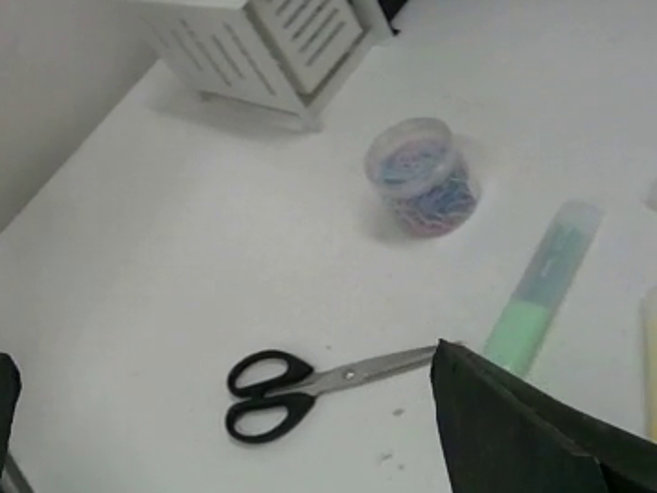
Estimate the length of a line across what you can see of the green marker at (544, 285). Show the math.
True span ~ 2.4 cm
Edge pixels: (524, 275), (564, 295)
Span in the image = sqrt((564 - 524)**2 + (295 - 275)**2) = 45 px
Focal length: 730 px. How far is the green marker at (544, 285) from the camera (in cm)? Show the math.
Depth = focal length * true span / span in the image = 730 * 2.4 / 45 = 38.9 cm
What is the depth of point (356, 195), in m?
0.53
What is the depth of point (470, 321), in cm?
42.5
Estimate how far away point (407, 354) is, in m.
0.43
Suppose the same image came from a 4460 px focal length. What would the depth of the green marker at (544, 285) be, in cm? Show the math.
Depth = focal length * true span / span in the image = 4460 * 2.4 / 45 = 237.9 cm
